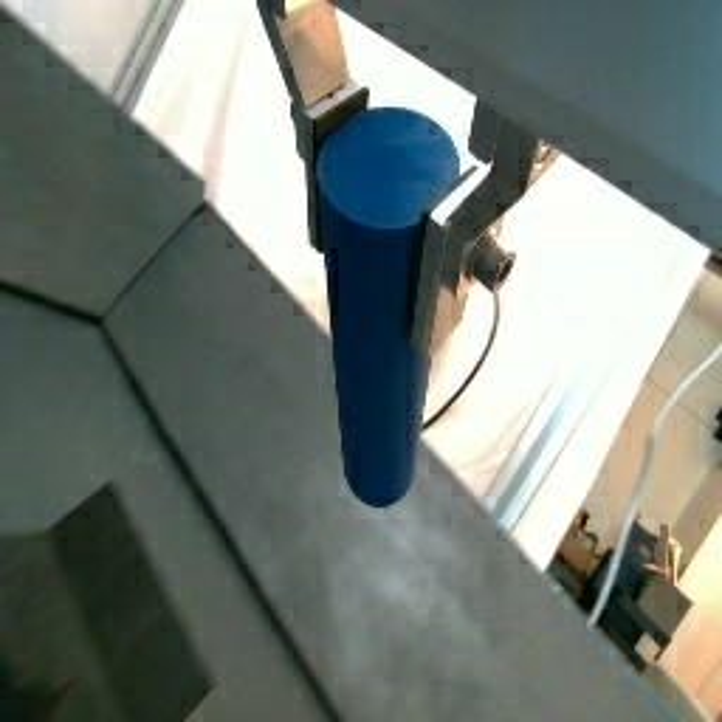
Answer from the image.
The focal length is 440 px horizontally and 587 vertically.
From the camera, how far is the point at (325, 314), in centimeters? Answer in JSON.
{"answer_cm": 62.7}
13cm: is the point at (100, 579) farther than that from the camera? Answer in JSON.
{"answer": true}
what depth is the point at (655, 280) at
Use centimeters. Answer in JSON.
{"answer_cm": 47.3}
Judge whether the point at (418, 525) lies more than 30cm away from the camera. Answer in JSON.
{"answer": true}
